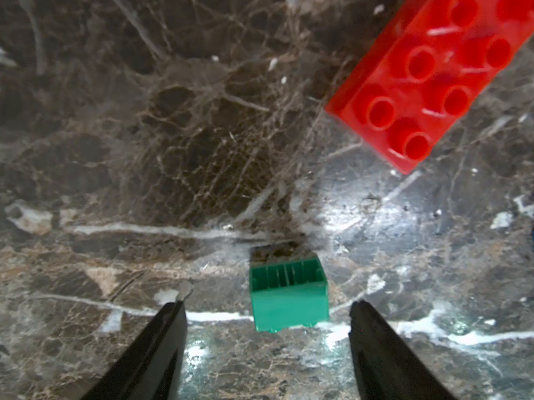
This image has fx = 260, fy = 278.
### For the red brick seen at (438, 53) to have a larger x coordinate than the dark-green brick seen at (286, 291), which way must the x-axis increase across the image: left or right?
Right

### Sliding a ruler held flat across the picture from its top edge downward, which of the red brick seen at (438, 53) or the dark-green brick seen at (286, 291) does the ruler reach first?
The red brick

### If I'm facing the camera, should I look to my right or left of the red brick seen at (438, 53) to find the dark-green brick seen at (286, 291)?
Right

